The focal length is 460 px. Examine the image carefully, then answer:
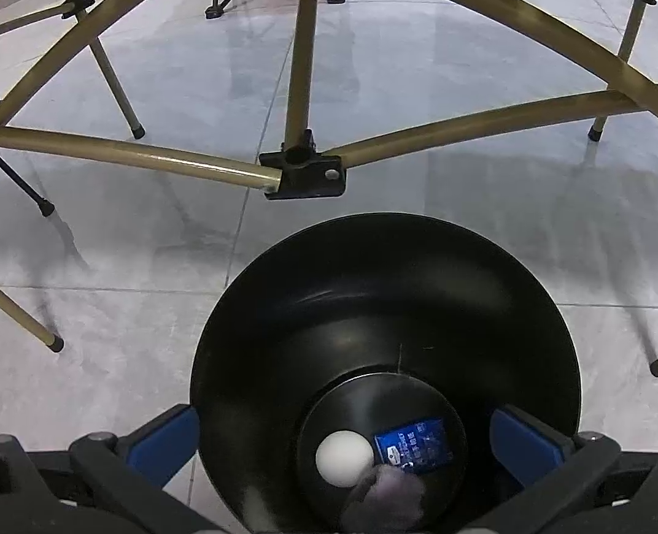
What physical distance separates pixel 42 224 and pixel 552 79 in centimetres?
99.3

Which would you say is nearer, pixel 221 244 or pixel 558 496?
pixel 558 496

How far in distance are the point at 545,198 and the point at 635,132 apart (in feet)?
0.97

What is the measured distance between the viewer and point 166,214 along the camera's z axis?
2.212 feet

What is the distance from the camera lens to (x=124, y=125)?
2.668 ft

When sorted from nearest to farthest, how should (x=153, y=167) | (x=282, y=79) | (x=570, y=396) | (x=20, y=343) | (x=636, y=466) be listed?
(x=636, y=466), (x=570, y=396), (x=153, y=167), (x=20, y=343), (x=282, y=79)

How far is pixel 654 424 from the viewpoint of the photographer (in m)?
0.43

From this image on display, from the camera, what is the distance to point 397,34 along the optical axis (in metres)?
0.88

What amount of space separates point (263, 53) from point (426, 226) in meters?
0.77

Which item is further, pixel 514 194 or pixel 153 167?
pixel 514 194

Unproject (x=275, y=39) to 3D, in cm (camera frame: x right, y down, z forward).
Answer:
(-11.9, -49.9, 91.2)

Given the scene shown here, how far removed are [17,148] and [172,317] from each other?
0.38 m

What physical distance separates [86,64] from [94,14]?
3.487ft

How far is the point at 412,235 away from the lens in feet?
0.95

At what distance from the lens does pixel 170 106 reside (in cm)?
82.4

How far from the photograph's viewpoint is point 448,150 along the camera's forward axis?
0.68m

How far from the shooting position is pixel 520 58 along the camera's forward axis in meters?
0.81

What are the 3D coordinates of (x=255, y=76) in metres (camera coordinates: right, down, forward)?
(-0.145, -0.376, 0.841)

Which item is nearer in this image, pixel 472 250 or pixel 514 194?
pixel 472 250

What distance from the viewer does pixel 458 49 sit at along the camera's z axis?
83.8cm

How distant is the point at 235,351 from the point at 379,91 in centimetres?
63.6

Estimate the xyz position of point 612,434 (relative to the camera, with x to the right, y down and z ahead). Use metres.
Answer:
(0.332, 0.192, 0.437)

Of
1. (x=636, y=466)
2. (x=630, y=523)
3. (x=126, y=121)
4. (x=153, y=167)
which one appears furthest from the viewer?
(x=126, y=121)
